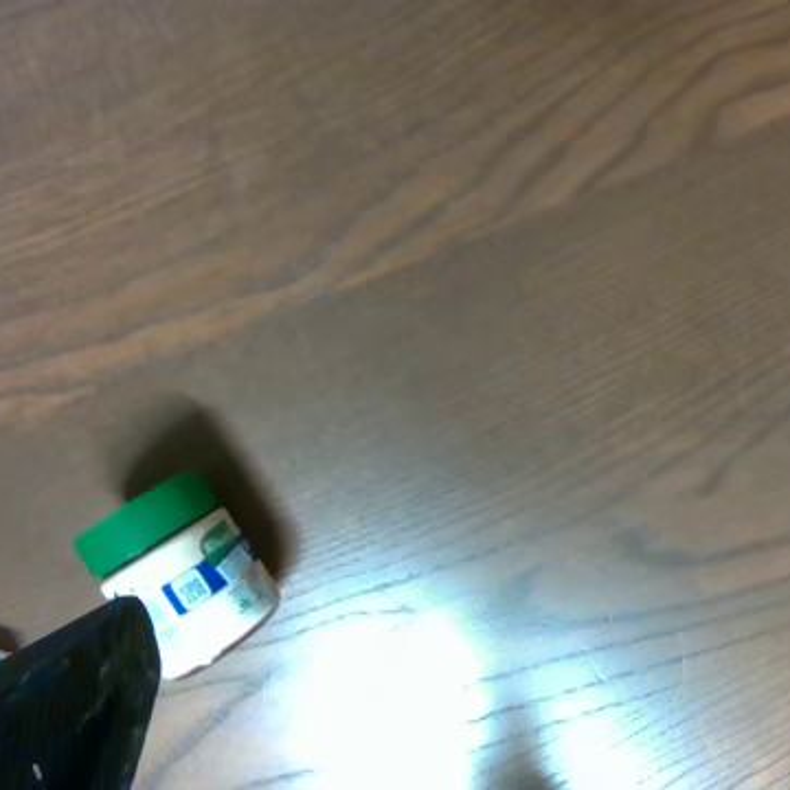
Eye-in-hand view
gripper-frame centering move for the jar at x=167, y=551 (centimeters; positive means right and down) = (-15.3, 12.9)
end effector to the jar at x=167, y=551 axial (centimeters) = 19.1
